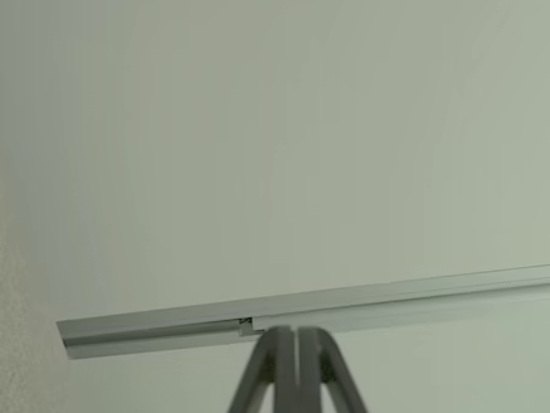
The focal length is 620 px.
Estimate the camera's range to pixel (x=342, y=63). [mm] 719 mm
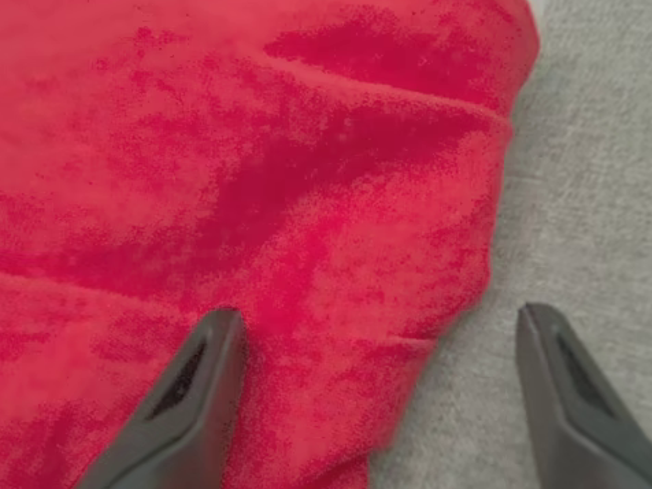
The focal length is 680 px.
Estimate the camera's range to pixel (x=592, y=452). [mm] 77 mm
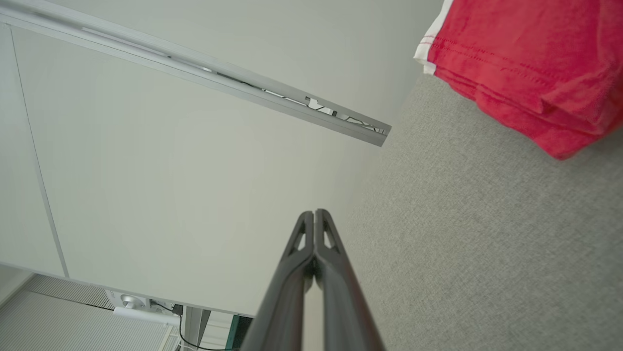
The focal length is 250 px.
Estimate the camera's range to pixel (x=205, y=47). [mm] 655 mm
